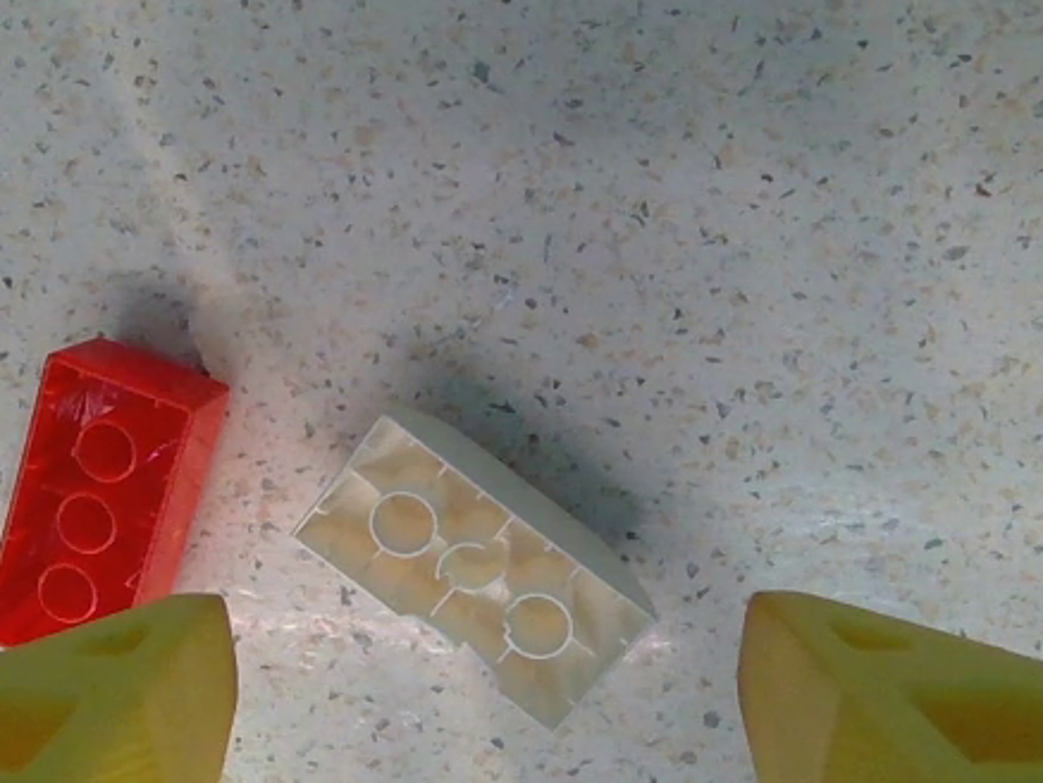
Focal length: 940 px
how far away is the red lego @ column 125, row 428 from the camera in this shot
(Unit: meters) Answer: 0.183 meters.
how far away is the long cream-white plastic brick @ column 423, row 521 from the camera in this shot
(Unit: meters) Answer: 0.176 meters.
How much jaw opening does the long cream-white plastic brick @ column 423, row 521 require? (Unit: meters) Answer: 0.033 meters.
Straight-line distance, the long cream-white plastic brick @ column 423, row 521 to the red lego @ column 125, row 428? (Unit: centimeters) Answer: 6.1 centimeters.
